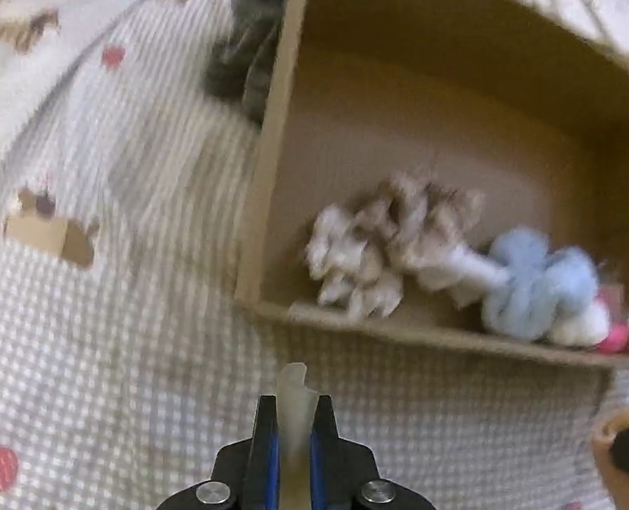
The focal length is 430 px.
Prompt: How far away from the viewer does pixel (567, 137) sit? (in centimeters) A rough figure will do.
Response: 32 cm, roughly.

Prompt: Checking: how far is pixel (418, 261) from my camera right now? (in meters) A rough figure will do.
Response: Maybe 0.25 m.

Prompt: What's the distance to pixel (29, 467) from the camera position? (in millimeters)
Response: Somewhere near 155 mm.

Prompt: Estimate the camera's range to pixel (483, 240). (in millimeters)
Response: Looks like 285 mm.

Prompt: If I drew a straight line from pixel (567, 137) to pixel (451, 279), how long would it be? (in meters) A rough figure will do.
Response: roughly 0.19 m

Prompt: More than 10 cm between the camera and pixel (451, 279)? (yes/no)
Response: yes

